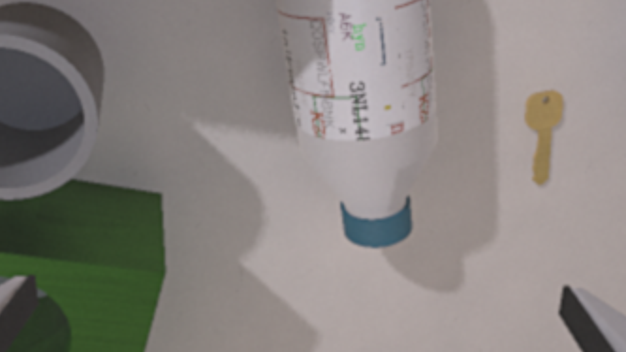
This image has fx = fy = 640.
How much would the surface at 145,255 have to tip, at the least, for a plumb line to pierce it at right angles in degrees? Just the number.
90

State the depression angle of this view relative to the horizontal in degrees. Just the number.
60

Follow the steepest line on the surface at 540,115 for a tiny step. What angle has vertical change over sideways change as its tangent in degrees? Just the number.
0

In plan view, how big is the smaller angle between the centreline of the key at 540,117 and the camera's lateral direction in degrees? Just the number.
85

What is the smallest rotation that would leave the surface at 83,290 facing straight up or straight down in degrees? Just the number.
0

